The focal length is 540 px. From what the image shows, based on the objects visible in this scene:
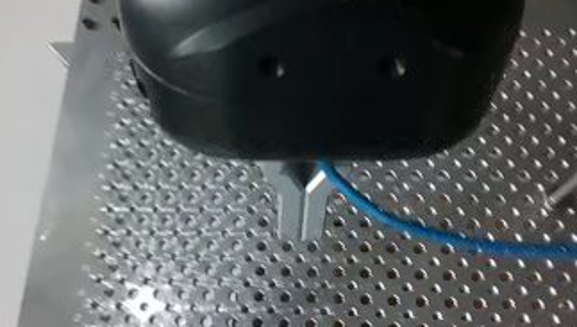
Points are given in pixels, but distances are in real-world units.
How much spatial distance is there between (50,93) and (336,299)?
1.069 feet

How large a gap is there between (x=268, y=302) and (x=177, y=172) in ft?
0.44

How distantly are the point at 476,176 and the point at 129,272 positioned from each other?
28.4cm

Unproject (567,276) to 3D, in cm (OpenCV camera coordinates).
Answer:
(20.1, 8.2, 40.2)

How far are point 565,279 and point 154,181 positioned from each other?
1.066ft

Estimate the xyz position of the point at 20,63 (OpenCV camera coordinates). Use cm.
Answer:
(-26.3, -9.8, 52.7)

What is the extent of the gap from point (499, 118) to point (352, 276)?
176 millimetres

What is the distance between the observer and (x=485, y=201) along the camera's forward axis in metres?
0.43

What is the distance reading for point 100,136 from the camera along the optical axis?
474mm

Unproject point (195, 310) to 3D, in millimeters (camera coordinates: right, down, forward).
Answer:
(-71, 113, 410)

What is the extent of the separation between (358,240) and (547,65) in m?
0.22

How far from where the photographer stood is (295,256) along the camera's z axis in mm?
420

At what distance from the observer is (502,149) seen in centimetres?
44.2

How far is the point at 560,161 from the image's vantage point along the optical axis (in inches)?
17.11

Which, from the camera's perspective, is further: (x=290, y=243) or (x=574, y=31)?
(x=574, y=31)

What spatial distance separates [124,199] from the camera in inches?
17.85

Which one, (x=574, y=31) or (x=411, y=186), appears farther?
(x=574, y=31)

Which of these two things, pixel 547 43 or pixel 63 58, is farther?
pixel 63 58

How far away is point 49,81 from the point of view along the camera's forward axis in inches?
20.25

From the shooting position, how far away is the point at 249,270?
41.8cm

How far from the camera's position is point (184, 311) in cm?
40.8

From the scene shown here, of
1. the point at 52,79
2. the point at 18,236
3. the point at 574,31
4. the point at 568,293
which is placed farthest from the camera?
the point at 52,79

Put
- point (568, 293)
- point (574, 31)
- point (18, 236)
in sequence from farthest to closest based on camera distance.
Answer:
point (574, 31)
point (18, 236)
point (568, 293)
